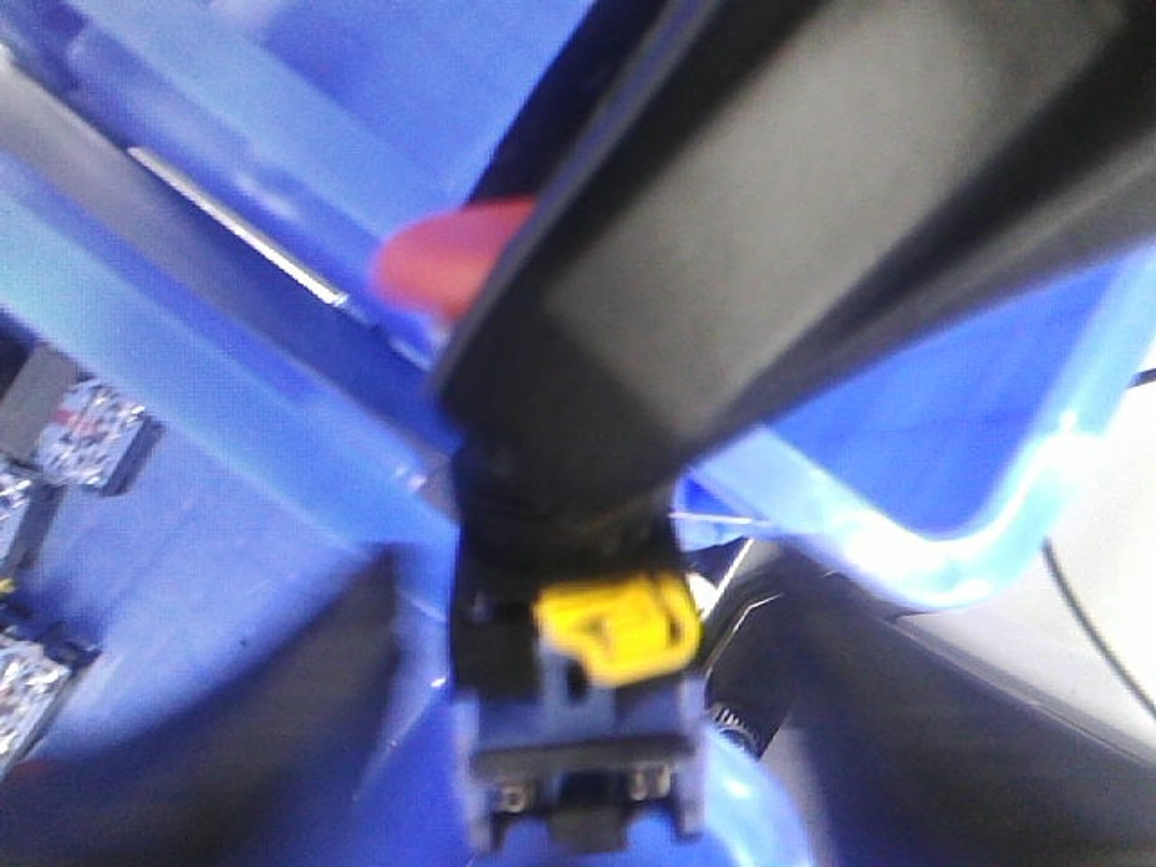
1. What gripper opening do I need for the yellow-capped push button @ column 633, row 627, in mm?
Looks like 14 millimetres.
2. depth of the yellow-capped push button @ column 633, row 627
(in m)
Estimated at 0.12 metres.
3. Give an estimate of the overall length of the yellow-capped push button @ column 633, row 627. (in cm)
Roughly 2 centimetres.
